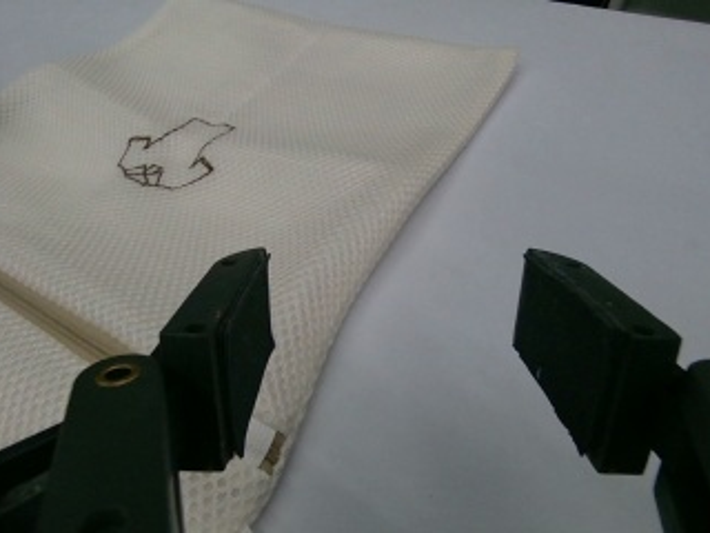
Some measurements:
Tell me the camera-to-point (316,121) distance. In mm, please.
290 millimetres
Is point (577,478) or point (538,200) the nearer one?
Point (577,478)
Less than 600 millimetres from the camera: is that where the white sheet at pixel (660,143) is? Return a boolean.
True
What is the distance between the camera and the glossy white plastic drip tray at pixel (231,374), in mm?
Not visible
